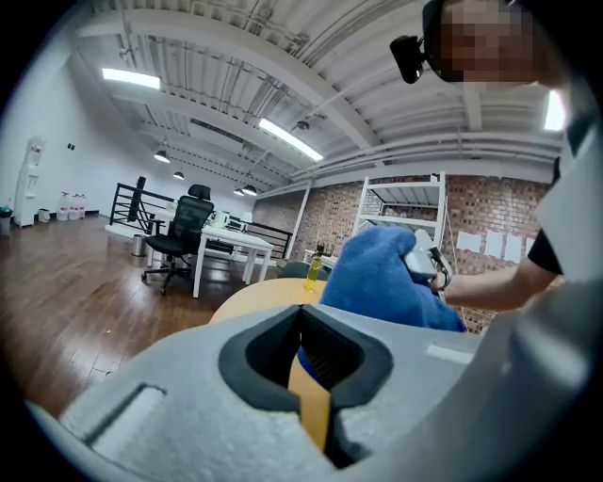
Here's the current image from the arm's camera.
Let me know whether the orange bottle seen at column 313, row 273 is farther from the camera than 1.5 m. nope
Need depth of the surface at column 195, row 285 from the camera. Estimated at 1.29 m.
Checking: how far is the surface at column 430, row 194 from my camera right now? Depth: 1.29 m.
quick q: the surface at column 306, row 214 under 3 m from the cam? nope
